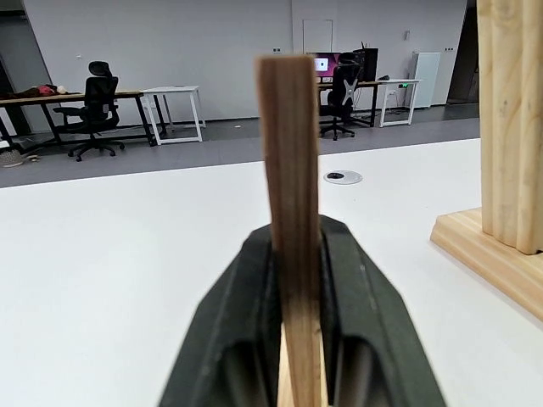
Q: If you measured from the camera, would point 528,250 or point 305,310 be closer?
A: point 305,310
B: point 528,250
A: A
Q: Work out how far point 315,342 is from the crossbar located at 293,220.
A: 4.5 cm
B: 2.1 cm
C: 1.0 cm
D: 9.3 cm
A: A
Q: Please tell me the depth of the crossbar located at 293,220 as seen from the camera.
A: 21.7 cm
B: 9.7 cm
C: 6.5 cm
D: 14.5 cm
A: C
